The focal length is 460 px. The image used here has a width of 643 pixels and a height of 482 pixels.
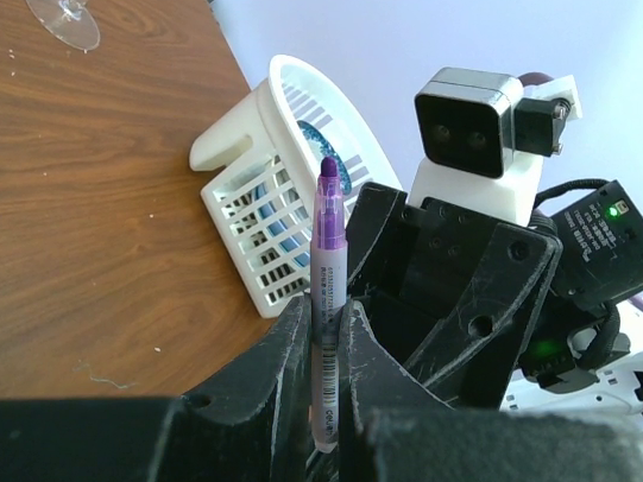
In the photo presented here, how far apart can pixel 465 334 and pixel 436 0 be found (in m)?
0.730

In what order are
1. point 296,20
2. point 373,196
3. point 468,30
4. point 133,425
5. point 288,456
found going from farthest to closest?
1. point 296,20
2. point 468,30
3. point 373,196
4. point 288,456
5. point 133,425

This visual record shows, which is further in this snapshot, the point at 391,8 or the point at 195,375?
the point at 391,8

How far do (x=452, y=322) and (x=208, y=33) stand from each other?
749mm

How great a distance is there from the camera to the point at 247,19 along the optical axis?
880mm

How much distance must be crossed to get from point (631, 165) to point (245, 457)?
0.785 m

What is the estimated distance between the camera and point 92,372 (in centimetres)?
35.8

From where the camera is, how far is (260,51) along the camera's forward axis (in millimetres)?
878

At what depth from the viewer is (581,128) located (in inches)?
26.88

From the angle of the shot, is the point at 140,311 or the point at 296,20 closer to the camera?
the point at 140,311

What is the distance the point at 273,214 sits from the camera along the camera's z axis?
506 mm

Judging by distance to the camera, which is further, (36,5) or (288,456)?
(36,5)

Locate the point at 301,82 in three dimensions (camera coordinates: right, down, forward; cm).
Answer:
(-2.6, -21.0, 61.4)

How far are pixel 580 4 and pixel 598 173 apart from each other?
0.843 feet

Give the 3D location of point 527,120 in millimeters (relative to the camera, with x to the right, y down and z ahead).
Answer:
(83, -49, 181)

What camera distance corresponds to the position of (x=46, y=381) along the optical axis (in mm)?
328

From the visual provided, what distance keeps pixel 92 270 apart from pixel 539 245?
1.162ft

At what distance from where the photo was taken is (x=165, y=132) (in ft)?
1.844

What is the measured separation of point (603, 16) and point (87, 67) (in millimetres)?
698

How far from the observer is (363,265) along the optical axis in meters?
0.202

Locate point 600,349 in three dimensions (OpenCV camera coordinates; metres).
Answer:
(0.176, 0.069, 0.281)

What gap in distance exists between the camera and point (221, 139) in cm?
52.9

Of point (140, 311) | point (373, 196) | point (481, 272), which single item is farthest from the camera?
point (140, 311)
